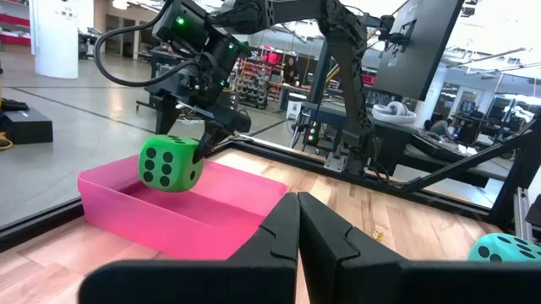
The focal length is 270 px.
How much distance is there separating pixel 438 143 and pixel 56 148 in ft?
10.277

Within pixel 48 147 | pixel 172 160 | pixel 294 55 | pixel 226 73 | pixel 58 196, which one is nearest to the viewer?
pixel 172 160

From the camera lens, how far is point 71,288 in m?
0.271

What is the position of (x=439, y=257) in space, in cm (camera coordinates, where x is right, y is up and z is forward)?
(28.8, -17.8, 47.0)

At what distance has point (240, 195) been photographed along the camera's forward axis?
495 millimetres

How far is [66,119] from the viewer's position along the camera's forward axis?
3380mm

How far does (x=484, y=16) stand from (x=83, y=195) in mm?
5420

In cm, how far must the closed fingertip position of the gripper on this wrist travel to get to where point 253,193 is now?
39.3

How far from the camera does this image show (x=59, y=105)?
3.781 m

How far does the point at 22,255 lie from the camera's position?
0.296 metres

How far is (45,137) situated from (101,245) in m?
3.123

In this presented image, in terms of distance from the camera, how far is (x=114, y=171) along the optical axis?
1.378 ft

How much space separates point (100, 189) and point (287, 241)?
0.358 m

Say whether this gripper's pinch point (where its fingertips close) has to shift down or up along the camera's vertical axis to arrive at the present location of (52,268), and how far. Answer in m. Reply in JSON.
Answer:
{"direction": "down", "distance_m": 0.102}

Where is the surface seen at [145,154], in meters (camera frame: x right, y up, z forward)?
(-0.191, 0.001, 0.411)

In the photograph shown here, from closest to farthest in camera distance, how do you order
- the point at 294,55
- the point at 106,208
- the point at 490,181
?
1. the point at 106,208
2. the point at 490,181
3. the point at 294,55

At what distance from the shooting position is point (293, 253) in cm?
6.1

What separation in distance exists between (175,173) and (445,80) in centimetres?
495.4

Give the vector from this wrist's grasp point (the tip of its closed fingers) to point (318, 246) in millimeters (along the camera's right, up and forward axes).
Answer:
(2, -6, -36)

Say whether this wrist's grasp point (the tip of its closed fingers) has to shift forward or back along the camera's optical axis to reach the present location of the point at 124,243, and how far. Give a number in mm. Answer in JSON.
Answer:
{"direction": "forward", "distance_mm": 236}

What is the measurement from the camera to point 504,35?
13.160ft

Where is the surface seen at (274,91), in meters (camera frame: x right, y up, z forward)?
(0.025, 1.117, 4.854)

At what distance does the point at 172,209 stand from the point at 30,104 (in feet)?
14.486

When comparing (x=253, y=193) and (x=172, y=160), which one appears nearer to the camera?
(x=172, y=160)

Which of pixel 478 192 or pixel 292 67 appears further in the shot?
pixel 292 67

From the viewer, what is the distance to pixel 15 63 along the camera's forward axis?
16.848 feet

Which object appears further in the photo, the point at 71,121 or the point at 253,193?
the point at 71,121
